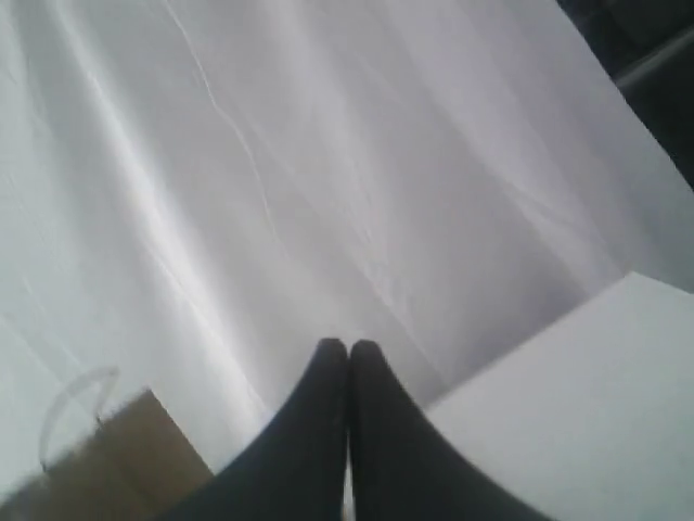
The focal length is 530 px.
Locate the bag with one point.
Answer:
[103,468]

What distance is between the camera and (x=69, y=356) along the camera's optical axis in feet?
2.825

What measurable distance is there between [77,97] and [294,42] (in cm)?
33.0

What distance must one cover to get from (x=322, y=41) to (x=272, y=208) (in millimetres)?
247

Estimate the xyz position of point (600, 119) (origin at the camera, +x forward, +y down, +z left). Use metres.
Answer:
(0.736, -0.160, -0.347)

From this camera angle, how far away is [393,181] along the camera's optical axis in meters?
0.772

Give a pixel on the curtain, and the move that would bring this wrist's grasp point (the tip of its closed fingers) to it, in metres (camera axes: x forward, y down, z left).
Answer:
(326,163), offset (0.655, -0.139, 0.027)

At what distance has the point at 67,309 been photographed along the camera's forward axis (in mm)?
847

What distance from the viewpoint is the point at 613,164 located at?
0.744 meters

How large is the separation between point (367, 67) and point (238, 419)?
56.9cm

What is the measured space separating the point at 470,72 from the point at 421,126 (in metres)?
0.097

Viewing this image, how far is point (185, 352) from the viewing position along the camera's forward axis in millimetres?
840

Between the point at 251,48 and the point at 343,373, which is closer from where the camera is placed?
the point at 343,373

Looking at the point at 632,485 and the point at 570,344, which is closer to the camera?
the point at 632,485

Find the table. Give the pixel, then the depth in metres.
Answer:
(586, 403), 0.566 metres

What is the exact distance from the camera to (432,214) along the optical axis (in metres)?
0.775

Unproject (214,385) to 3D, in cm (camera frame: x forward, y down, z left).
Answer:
(84.3, 23.3, 20.7)

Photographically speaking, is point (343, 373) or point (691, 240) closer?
point (343, 373)

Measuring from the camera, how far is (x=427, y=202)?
30.42 inches

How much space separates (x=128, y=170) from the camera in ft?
2.629
